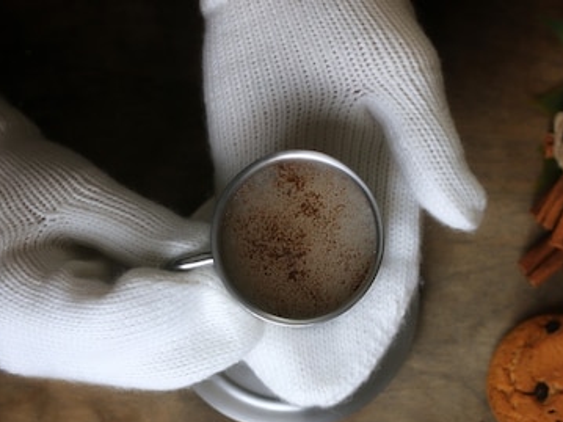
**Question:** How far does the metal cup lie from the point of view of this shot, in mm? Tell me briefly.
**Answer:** Around 577 mm.

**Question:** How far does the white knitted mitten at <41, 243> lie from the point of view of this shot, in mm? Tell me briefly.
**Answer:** Around 599 mm.

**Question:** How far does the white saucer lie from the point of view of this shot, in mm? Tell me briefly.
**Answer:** Around 701 mm.

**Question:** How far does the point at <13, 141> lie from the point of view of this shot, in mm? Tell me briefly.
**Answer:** Around 620 mm.

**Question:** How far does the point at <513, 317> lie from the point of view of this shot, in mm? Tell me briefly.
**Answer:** Around 712 mm.

